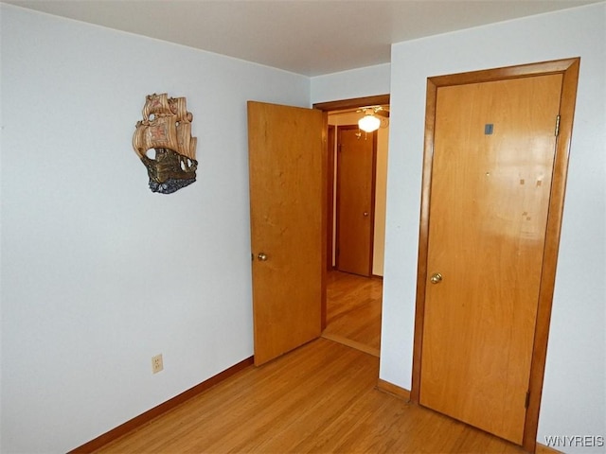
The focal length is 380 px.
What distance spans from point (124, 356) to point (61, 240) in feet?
2.48

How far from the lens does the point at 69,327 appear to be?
6.30ft

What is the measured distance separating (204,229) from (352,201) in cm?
295

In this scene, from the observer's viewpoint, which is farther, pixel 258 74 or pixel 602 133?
pixel 258 74

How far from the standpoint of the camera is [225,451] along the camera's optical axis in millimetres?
2068

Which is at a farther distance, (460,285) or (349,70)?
(349,70)

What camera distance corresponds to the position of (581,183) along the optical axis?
1757 mm

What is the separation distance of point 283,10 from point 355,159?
341 cm

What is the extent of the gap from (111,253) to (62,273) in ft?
0.81

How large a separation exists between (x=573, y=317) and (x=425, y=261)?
29.9 inches

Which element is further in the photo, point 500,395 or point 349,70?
point 349,70

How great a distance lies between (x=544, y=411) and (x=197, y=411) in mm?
1984

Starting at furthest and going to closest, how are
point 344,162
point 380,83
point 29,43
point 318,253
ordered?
1. point 344,162
2. point 318,253
3. point 380,83
4. point 29,43

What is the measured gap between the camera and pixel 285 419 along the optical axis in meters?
2.33

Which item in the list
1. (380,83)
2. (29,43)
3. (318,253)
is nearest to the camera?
(29,43)

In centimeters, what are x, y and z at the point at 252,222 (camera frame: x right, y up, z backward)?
(-36, 3, -271)

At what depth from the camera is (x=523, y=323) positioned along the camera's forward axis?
2008mm

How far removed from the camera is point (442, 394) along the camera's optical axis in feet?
7.68

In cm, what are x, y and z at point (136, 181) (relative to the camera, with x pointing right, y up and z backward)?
(-92, 25, -211)

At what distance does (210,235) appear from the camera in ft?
8.31

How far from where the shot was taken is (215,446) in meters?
2.10

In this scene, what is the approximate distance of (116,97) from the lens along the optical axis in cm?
198

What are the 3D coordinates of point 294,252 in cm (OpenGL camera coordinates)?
(-6, -20, -302)
